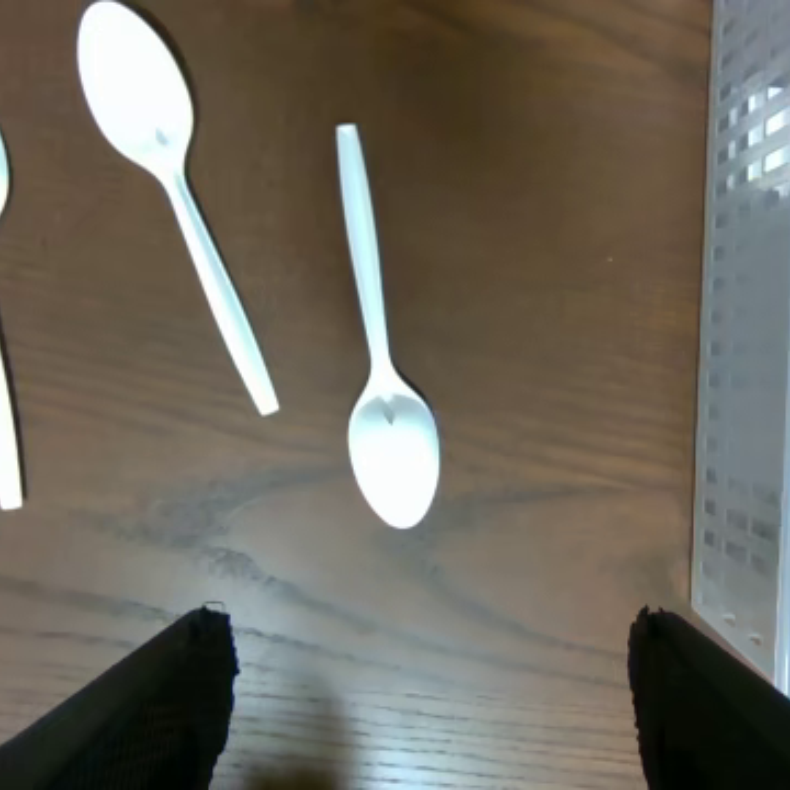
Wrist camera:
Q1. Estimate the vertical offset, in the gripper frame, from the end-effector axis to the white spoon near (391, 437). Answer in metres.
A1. 0.076 metres down

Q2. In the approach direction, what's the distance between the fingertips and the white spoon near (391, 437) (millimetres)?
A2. 191 millimetres

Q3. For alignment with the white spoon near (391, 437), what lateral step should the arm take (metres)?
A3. 0.014 metres left

